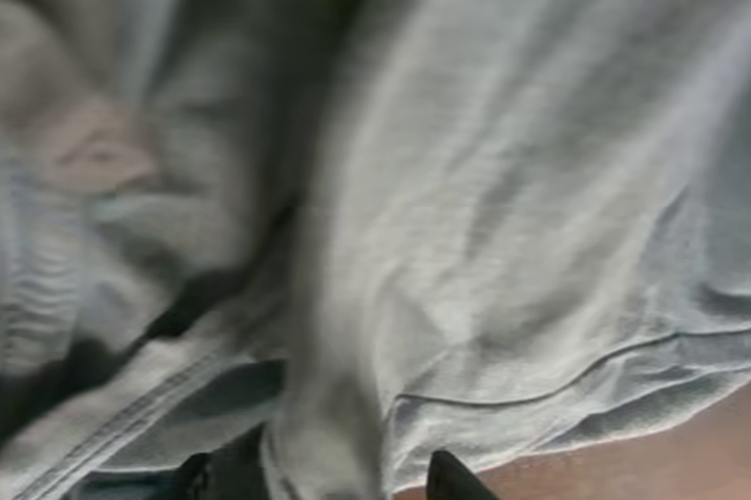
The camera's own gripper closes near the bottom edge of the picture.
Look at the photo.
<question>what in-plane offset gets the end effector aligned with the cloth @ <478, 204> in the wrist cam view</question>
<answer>Right: 0.027m, then up: 0.046m.</answer>
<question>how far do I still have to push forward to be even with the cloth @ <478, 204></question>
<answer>0.017m.</answer>
